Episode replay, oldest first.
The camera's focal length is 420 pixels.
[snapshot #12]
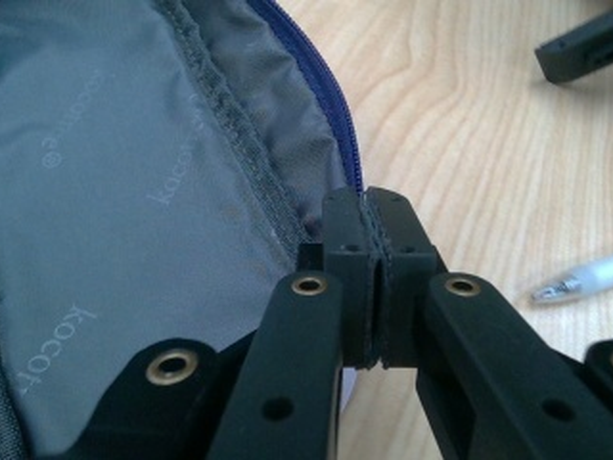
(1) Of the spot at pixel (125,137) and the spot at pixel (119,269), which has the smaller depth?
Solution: spot at pixel (119,269)
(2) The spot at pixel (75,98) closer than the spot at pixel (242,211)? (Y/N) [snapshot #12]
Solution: N.
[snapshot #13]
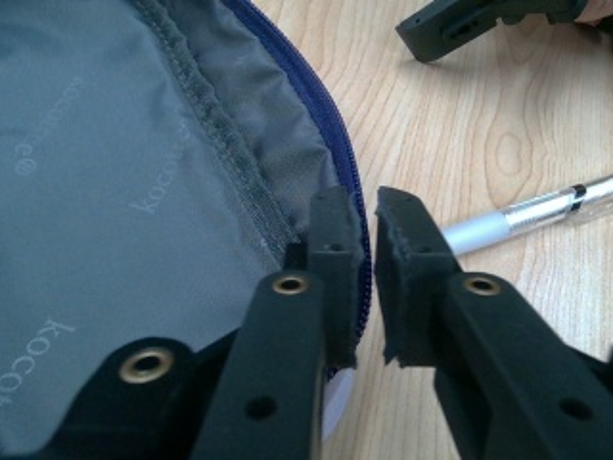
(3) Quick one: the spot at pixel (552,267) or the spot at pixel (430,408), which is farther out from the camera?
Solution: spot at pixel (552,267)
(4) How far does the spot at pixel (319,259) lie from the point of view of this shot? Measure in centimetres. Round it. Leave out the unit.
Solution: 8
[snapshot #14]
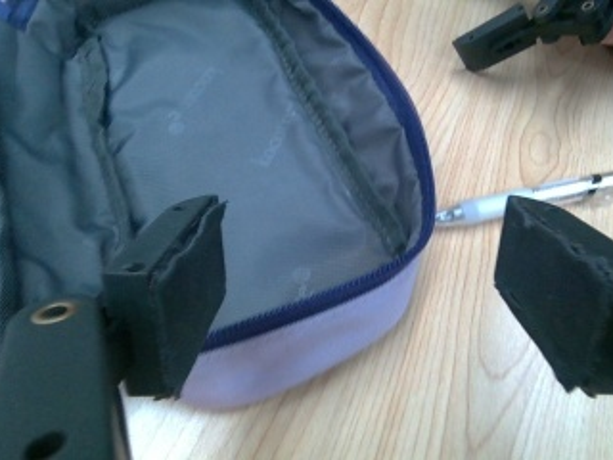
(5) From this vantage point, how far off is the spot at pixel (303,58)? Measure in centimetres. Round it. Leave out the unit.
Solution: 22
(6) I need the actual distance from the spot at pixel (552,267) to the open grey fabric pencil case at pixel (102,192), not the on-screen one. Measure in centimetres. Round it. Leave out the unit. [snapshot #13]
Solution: 16
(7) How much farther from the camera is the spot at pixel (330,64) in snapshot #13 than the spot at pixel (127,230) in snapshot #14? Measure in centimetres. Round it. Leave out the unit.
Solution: 3
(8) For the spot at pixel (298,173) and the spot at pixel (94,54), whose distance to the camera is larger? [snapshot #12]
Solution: spot at pixel (94,54)
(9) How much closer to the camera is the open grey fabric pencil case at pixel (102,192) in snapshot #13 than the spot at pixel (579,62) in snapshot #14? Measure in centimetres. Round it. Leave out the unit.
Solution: 11
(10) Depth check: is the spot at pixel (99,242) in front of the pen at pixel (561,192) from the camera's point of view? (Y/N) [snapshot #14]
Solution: Y.
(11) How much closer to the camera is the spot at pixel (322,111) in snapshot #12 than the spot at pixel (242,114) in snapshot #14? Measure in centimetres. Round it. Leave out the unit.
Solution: 4
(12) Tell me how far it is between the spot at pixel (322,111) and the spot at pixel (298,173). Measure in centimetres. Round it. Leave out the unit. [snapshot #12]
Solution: 3
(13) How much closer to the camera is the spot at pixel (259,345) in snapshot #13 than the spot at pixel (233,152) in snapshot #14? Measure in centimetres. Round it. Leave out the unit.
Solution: 13
